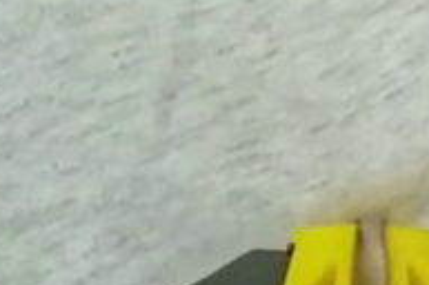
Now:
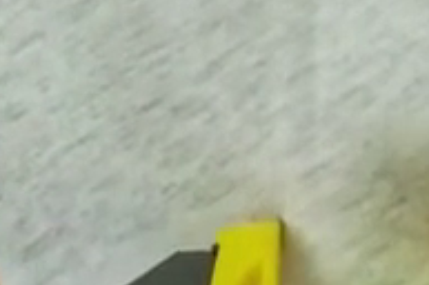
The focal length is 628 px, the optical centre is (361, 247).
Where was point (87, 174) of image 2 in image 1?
out of view
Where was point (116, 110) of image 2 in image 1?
out of view
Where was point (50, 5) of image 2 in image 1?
out of view
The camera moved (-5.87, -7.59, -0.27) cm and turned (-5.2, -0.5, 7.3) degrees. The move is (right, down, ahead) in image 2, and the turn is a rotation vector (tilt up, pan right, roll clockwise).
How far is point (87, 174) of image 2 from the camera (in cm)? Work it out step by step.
In image 1: out of view, so can't triangulate
Depth by eye: about 20.6 cm
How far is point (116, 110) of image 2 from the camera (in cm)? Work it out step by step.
In image 1: out of view, so can't triangulate
Depth by eye: about 20.7 cm
